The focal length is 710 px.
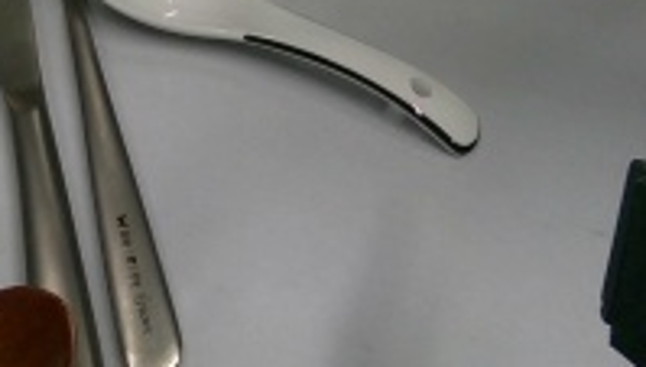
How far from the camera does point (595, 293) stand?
181 mm

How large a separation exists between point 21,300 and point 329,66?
0.348 ft

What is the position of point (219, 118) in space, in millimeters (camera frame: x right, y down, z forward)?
(-29, -18, 192)

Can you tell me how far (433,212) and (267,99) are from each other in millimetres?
55

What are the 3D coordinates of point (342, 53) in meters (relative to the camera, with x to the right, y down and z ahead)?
(0.005, -0.036, 0.198)

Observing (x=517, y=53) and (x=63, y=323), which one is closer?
(x=63, y=323)

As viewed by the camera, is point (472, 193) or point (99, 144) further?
point (472, 193)

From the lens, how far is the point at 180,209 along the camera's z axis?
6.69 inches

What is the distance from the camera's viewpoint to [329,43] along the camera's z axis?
20.0cm

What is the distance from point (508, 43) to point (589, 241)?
76mm

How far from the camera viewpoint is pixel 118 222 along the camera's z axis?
0.160 m

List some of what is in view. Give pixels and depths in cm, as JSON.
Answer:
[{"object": "white spoon", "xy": [241, 14], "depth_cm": 20.3}, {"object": "fork", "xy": [102, 151], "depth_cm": 17.1}, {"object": "knife", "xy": [14, 89], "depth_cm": 17.6}]

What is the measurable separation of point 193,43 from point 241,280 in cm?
8.2

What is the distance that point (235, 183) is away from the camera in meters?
0.179

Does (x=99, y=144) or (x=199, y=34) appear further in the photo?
(x=199, y=34)

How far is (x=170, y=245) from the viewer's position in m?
0.163

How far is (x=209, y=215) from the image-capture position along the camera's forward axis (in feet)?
0.559

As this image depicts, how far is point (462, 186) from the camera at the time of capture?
0.194 meters
